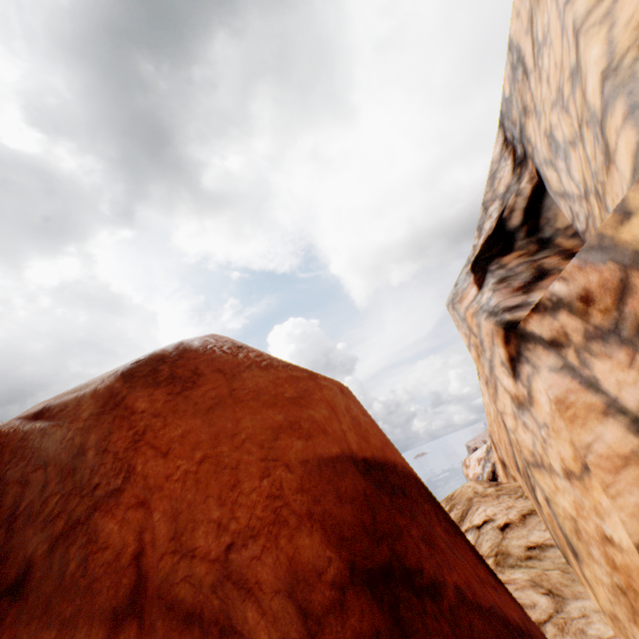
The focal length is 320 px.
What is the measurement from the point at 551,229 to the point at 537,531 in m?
9.58

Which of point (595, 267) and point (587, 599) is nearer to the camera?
point (595, 267)

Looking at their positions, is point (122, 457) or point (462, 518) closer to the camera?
point (122, 457)

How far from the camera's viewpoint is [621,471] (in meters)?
4.64

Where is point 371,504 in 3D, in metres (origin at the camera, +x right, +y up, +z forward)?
(0.24, -0.85, 1.47)

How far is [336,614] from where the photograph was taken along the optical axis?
113 centimetres

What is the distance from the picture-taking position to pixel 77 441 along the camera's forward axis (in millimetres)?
1952

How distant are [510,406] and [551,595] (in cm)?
417

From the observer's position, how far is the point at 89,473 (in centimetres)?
180

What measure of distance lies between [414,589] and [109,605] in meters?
1.29

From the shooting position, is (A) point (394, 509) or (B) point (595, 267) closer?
(A) point (394, 509)

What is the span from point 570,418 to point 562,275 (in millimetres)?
2461

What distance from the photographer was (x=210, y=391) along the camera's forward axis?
80.2 inches

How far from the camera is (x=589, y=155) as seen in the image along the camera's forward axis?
5.72 m

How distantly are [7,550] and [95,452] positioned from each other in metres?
0.58

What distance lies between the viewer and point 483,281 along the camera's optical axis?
9.80 m

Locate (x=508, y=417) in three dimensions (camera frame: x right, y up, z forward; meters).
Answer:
(4.99, -2.59, 8.42)

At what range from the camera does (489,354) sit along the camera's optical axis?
8727mm

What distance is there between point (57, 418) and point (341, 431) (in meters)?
2.00

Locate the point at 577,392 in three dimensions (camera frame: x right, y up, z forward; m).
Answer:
(4.38, -1.24, 5.42)

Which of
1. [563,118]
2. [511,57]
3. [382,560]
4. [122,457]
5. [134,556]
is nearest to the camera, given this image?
[382,560]

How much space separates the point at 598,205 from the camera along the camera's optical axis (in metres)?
6.02

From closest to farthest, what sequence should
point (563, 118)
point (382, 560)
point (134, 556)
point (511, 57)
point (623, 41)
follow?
point (382, 560), point (134, 556), point (623, 41), point (563, 118), point (511, 57)
